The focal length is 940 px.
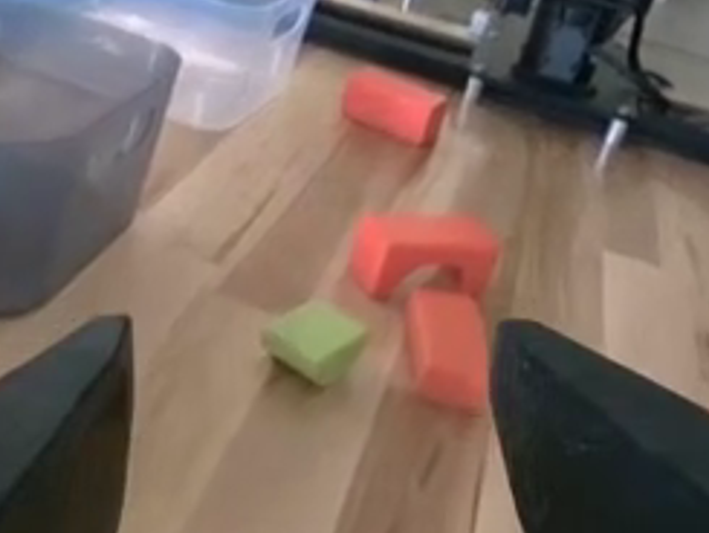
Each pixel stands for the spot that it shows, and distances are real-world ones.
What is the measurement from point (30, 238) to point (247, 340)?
0.326 ft

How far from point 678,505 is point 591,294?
0.433 meters

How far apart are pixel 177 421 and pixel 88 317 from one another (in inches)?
2.63

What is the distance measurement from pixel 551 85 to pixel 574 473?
667 mm

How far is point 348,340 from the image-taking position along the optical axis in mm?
377

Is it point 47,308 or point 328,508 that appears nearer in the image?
point 328,508

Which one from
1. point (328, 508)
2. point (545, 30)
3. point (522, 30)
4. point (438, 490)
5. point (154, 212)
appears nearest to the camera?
point (328, 508)

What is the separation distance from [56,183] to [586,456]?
277 mm

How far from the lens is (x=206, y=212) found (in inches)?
18.54

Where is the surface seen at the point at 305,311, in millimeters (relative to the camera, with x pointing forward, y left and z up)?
(387, 21, -18)

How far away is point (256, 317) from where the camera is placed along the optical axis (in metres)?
0.405

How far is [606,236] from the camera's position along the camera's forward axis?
0.567 meters

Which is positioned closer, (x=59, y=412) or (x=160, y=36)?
(x=59, y=412)

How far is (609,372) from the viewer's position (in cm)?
9.4

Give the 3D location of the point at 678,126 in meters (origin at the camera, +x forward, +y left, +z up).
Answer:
(0.717, -0.236, 0.105)

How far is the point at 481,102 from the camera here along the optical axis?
2.348 ft

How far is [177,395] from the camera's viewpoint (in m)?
0.347

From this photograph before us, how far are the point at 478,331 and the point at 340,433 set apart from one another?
89 mm

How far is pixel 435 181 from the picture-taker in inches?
22.55

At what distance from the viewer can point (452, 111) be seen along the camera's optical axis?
68.8 centimetres

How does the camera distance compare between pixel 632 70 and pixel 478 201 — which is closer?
pixel 478 201

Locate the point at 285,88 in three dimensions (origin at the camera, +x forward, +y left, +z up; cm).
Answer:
(64.2, 4.9, 12.3)

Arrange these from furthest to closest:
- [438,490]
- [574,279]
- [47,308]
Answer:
[574,279] → [47,308] → [438,490]
